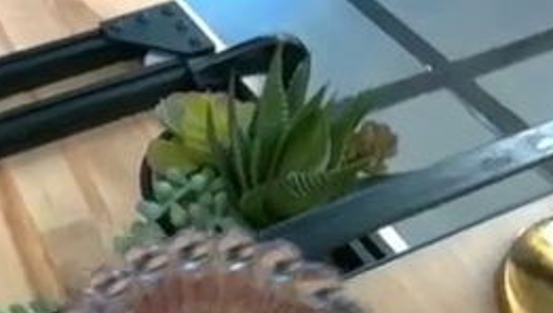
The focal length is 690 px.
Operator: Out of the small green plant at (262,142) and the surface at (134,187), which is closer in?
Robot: The small green plant at (262,142)
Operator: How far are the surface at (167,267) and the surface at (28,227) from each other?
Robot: 32.1 cm
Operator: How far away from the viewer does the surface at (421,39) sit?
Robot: 204.4 cm
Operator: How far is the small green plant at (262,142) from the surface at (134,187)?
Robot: 13.4 cm
